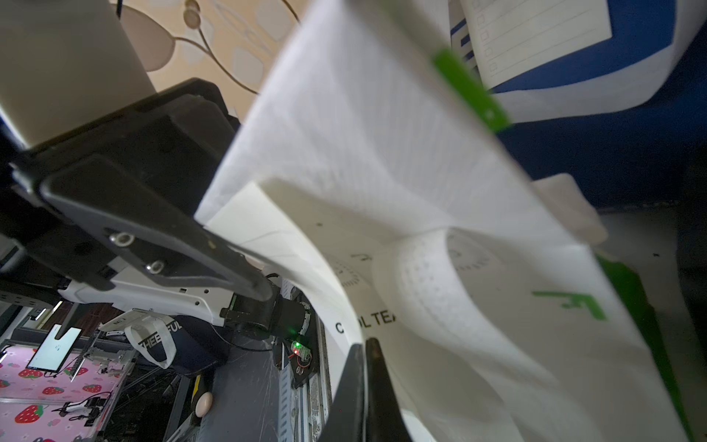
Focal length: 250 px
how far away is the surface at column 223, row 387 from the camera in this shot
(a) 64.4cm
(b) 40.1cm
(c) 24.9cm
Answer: a
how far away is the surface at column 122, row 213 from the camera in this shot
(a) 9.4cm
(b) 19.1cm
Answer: a
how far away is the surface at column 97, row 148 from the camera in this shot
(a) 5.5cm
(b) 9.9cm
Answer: b
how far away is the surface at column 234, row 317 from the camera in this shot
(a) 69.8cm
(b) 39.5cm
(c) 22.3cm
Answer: b
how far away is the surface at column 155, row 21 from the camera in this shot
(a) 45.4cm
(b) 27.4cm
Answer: a
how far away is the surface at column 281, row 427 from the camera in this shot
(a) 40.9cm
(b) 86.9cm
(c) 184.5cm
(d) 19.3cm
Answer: a
